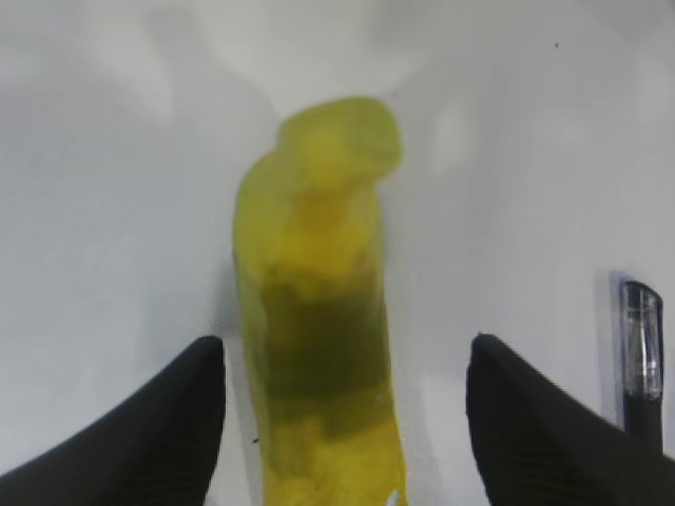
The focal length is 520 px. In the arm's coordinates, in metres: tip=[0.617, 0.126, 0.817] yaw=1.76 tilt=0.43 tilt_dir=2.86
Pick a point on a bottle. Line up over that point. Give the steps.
Bottle: pixel (308, 380)
Going straight down, the gripper lands at: (339, 362)
Error right in the image ≈ -0.007 m
Error up in the image ≈ -0.004 m
Image right, in the arm's axes = (cos(yaw), sin(yaw)) = (cos(1.76), sin(1.76)) = (-0.188, 0.982)
Image up, in the arm's axes = (-sin(yaw), cos(yaw)) = (-0.982, -0.188)
Move = error right × image right + error up × image up = -0.007 × (-0.188, 0.982) + (-0.004) × (-0.982, -0.188) = (0.005, -0.006) m
New position = tip + move = (0.617, 0.126) + (0.005, -0.006) = (0.622, 0.120) m
Distance to move = √(0.005² + (-0.006)²) = 0.008 m
Lined up already (within 0.02 m)? 0.008 < 0.02, so yes
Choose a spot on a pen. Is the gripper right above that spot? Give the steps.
Pen: pixel (640, 303)
Going straight down, the gripper lands at: (339, 362)
Error right in the image ≈ 0.107 m
Error up in the image ≈ 0.011 m
Image right, in the arm's axes = (cos(yaw), sin(yaw)) = (cos(1.76), sin(1.76)) = (-0.188, 0.982)
Image up, in the arm's axes = (-sin(yaw), cos(yaw)) = (-0.982, -0.188)
Move = error right × image right + error up × image up = 0.107 × (-0.188, 0.982) + 0.011 × (-0.982, -0.188) = (-0.031, 0.103) m
New position = tip + move = (0.617, 0.126) + (-0.031, 0.103) = (0.586, 0.229) m
Distance to move = √((-0.031)² + 0.103²) = 0.108 m
Lined up (within 0.02 m)? 0.108 ≥ 0.02, so no
